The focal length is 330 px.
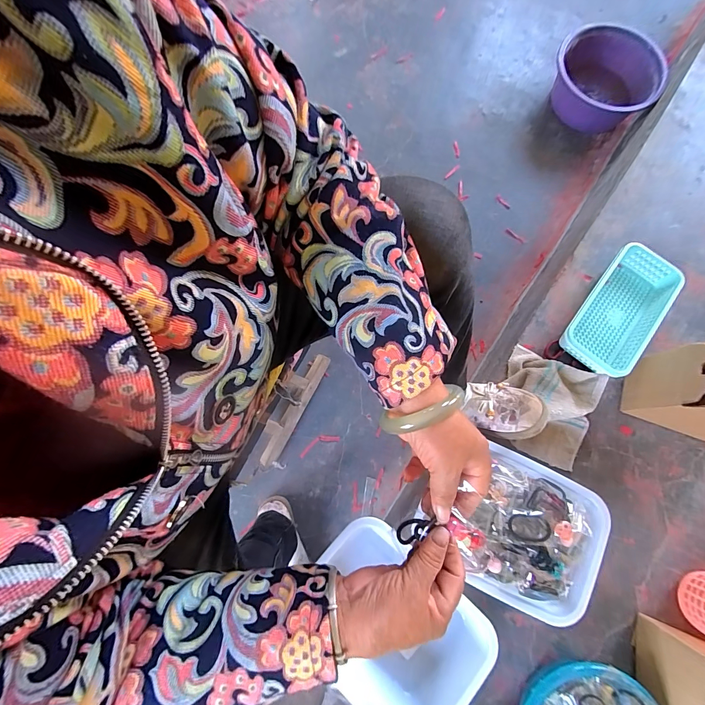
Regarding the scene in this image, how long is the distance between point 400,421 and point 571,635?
0.60 m

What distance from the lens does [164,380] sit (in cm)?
16.2

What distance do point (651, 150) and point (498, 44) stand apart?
604 millimetres

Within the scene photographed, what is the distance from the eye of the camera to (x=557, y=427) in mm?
611

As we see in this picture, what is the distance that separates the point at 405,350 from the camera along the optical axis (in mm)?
254

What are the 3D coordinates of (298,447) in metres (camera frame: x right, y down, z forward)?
(-0.128, 0.231, 0.808)

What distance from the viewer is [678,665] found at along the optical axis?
17.96 inches

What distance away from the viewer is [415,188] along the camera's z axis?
31.3 centimetres

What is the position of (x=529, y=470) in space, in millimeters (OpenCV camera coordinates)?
(298, 199, 543)

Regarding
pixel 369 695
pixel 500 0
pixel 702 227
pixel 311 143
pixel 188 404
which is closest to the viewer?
pixel 188 404

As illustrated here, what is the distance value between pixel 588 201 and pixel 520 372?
577 millimetres

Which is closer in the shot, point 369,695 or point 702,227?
point 369,695

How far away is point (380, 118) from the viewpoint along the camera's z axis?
1.01m

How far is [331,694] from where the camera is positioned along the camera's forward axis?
0.51 metres

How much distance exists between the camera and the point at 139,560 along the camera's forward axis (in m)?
0.25

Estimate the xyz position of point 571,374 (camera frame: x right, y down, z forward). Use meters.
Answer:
(0.422, 0.043, 0.623)

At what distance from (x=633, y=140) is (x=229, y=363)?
1.17 meters

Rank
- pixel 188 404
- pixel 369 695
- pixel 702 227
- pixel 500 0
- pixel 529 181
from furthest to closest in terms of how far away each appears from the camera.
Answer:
pixel 500 0, pixel 529 181, pixel 702 227, pixel 369 695, pixel 188 404

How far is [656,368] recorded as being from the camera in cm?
53.6

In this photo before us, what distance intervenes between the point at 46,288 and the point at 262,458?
707 mm

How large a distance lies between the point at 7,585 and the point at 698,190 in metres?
1.15

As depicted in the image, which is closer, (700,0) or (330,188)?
(330,188)

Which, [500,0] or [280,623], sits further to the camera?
[500,0]
